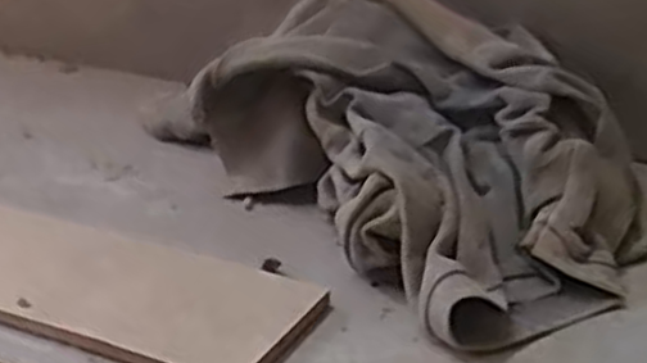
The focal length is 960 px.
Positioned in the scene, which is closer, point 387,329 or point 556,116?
point 387,329

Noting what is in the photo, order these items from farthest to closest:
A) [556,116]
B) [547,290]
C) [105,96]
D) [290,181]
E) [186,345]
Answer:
[105,96] > [290,181] > [556,116] > [547,290] > [186,345]

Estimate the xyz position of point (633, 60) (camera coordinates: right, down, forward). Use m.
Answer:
(0.200, -0.078, 0.621)

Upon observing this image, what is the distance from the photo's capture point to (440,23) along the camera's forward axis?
595 millimetres

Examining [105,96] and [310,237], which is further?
[105,96]

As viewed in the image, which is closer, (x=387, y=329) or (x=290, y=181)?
(x=387, y=329)

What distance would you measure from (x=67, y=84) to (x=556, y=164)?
45.4cm

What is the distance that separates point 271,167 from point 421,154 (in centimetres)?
11.4

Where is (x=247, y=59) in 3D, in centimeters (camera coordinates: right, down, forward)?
(-4.6, -7.3, 57.2)

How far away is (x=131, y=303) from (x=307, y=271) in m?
0.093

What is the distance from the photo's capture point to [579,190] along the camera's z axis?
0.498 m

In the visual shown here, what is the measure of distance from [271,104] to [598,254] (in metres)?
0.211

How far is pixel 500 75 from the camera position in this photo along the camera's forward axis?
1.802 ft

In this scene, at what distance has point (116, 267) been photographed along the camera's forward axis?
48.8 cm

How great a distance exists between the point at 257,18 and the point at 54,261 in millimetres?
328

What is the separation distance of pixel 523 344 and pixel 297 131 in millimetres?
199

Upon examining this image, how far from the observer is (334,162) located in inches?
21.59

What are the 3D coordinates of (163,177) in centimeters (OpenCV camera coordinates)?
(-10.3, -0.2, 62.0)

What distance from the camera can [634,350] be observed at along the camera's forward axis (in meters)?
0.434

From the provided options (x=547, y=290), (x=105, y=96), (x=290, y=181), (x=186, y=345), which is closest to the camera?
(x=186, y=345)

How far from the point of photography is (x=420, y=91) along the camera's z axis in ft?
1.843

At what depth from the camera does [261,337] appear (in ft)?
1.394

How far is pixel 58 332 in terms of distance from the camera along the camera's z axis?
1.463 ft
